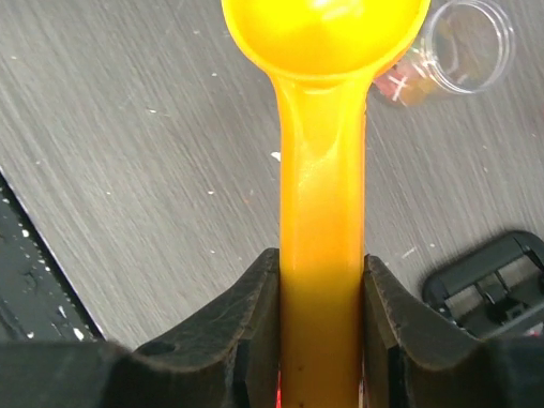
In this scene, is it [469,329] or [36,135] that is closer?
[36,135]

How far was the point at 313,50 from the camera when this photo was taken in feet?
0.42

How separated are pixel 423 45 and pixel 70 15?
25.9cm

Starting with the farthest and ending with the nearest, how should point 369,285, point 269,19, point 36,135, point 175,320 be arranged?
1. point 175,320
2. point 36,135
3. point 269,19
4. point 369,285

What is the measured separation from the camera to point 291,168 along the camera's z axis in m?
0.12

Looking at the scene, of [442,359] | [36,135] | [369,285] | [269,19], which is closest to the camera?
[442,359]

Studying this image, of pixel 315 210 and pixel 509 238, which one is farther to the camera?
pixel 509 238

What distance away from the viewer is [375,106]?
0.41 metres

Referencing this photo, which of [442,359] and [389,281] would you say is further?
[389,281]

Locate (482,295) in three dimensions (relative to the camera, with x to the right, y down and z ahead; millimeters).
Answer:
(203, 88, 423)

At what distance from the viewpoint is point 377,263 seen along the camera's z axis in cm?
12.5

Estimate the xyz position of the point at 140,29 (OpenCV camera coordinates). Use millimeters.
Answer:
(-99, -134, 372)

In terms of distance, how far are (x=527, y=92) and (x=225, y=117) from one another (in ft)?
0.97

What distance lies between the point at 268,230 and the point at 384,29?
29.1cm

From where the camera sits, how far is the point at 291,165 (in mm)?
121

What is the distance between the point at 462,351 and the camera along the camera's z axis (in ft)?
0.22

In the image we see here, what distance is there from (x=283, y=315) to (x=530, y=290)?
15.27 inches

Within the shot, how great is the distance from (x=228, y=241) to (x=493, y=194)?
0.853ft

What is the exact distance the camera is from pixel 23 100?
14.37 inches

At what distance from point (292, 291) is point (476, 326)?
0.36m

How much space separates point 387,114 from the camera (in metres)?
0.41

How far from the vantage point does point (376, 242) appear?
421 millimetres

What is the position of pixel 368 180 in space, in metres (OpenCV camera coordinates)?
(0.089, -0.021, 0.413)
